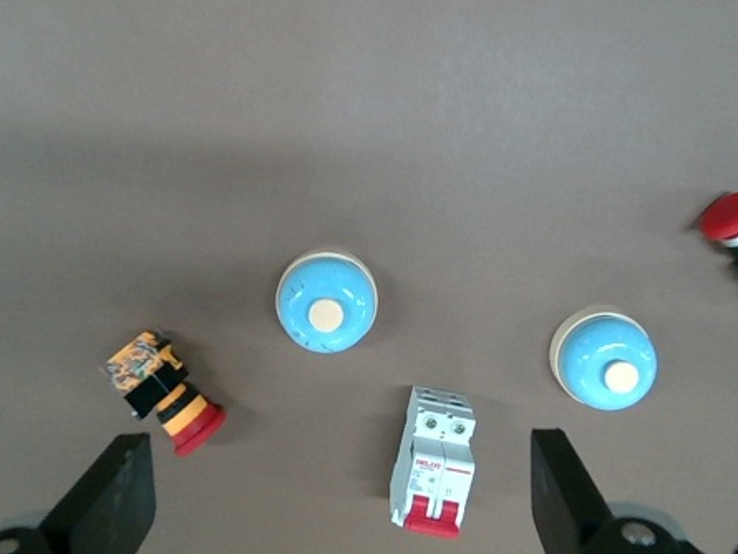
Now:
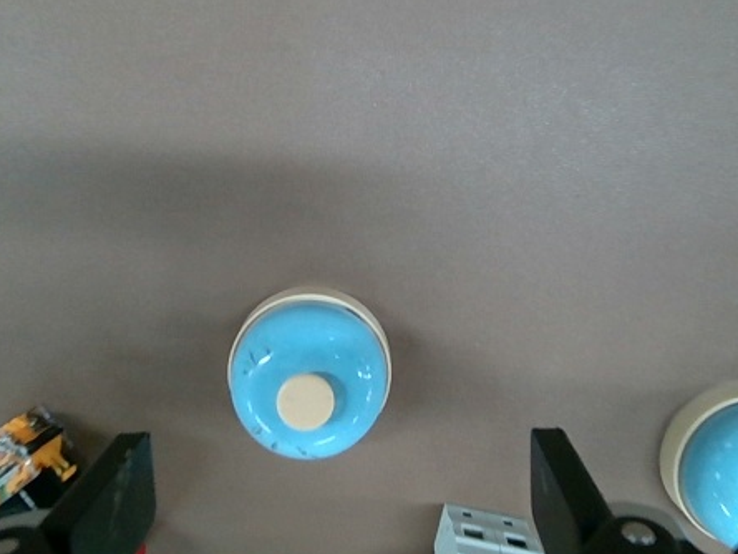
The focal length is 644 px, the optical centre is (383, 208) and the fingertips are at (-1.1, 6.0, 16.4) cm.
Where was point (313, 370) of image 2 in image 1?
[329, 297]
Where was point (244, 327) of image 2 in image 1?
[286, 273]
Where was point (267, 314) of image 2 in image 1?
[300, 265]
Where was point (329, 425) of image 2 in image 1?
[340, 329]
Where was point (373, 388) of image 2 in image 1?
[366, 310]
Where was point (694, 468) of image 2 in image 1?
[565, 356]
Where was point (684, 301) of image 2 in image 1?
[563, 254]
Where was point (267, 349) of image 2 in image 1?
[301, 286]
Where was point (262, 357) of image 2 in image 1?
[298, 291]
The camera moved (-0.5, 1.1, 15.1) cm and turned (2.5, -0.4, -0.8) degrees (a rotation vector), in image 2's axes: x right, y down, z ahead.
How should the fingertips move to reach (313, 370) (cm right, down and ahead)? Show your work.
Match in image 1: (329, 297)
Lens distortion: small
Corrected for the turn = (329, 297) rotated by (-2.5, 0.4, 0.8) degrees = (332, 325)
Parallax in y = 325 - 370 = -45 px
Pixels from centre = 325 - 208 = 117 px
Depth = (focal length * move down - pixels from centre * move ahead) / parallax = (644 * 1.1 - 117 * 15.1) / (-45) = (708.4 - 1766.7) / (-45) = -1058.3 / (-45) = 23.5 cm
Right of the camera = (x - centre x) * depth / focal length = (313 - 383) * 23.5 / 644 = -2.6 cm
Down from the camera = (y - centre y) * depth / focal length = (370 - 208) * 23.5 / 644 = 5.9 cm
From the fingertips = (right, down, depth) - fingertips = (-2.6, 5.9, 23.5) - (-1.1, 6.0, 16.4) = (-1.5, -0.1, 7.1) cm
If I closed now, would that point be between the fingertips? no
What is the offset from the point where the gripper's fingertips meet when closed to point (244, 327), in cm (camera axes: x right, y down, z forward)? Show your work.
Match in image 1: (286, 273)
Lens distortion: small
Corrected for the turn = (286, 273) rotated by (-2.5, 0.4, 0.8) degrees = (289, 300)
Parallax in x = 289 - 244 = 45 px
Pixels from centre = 289 - 383 = -94 px
Depth = (focal length * move right - pixels from centre * move ahead) / parallax = (644 * (-0.5) - (-94) * 15.1) / 45 = (-322 - (-1419.4)) / 45 = 1097.4 / 45 = 24.4 cm
Right of the camera = (x - centre x) * depth / focal length = (244 - 383) * 24.4 / 644 = -5.3 cm
Down from the camera = (y - centre y) * depth / focal length = (327 - 208) * 24.4 / 644 = 4.5 cm
From the fingertips = (right, down, depth) - fingertips = (-5.3, 4.5, 24.4) - (-1.1, 6.0, 16.4) = (-4.2, -1.5, 8.0) cm
If I closed now, would that point be between the fingertips? no
